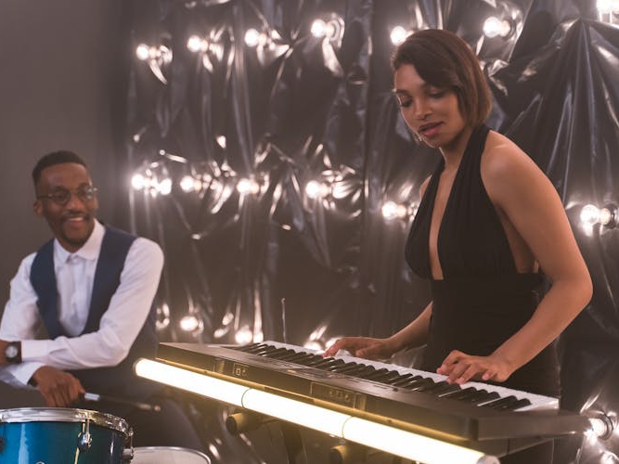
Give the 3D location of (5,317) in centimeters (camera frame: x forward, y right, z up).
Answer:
(372, -153, -43)

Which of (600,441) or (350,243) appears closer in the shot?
(600,441)

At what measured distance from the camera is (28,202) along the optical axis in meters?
4.14

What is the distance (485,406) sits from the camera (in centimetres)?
141

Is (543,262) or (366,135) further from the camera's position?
(366,135)

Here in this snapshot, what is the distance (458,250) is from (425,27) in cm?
156

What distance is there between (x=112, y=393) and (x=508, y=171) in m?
2.35

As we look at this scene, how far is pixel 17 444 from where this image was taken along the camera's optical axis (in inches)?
91.4

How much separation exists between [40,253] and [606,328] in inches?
104

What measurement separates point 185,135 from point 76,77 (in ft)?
2.54

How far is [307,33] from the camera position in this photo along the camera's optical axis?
146 inches

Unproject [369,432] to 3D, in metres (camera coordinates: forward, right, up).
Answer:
(1.41, 0.12, -0.39)

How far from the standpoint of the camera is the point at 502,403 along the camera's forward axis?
4.69 ft

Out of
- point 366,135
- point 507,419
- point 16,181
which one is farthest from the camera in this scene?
point 16,181

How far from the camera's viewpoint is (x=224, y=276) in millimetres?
4079

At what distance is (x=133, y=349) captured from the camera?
356cm

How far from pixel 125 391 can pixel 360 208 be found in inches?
55.2

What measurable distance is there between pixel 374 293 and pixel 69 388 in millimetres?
1387

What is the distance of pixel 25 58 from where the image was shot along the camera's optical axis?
4.15m

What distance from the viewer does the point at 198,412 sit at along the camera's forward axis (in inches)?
163

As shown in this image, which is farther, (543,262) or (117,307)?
(117,307)

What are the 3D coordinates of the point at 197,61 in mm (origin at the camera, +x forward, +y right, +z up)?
(4289, -653, 991)

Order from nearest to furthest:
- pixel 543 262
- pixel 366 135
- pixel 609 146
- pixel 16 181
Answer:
pixel 543 262 → pixel 609 146 → pixel 366 135 → pixel 16 181
